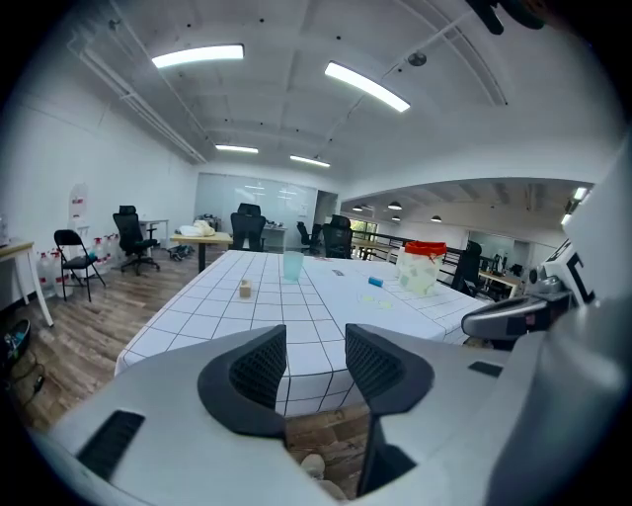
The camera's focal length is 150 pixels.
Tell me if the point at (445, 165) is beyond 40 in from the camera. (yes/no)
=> yes
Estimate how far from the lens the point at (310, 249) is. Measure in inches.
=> 212.4 in
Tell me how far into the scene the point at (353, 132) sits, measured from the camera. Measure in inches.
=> 138.1 in
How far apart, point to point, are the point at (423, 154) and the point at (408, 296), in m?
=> 3.416 m
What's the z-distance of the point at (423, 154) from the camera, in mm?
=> 2380 mm
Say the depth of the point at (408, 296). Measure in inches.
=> 20.6 in
